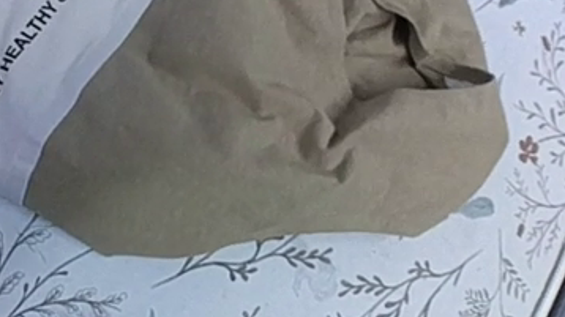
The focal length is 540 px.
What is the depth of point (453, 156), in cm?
24.1
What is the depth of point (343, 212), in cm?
22.7
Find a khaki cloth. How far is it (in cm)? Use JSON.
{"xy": [300, 85], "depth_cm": 25.0}
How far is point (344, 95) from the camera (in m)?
0.26
